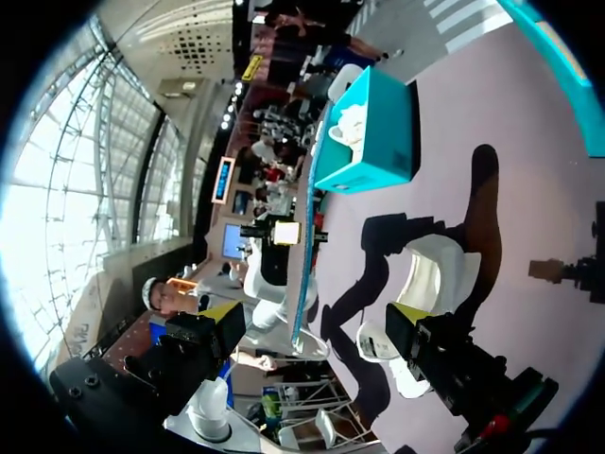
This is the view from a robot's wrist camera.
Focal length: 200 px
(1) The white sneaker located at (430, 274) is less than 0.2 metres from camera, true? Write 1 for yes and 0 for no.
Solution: 0
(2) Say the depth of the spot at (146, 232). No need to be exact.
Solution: The depth is 4.2 metres.
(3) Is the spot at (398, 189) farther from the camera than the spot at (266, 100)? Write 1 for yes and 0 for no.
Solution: 0
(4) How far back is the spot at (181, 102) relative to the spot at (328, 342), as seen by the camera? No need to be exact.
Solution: Just about 3.3 metres.
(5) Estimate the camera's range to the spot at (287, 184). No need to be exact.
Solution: Looks like 3.0 metres.
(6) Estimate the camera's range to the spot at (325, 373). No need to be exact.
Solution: The spot at (325, 373) sits about 1.8 metres away.
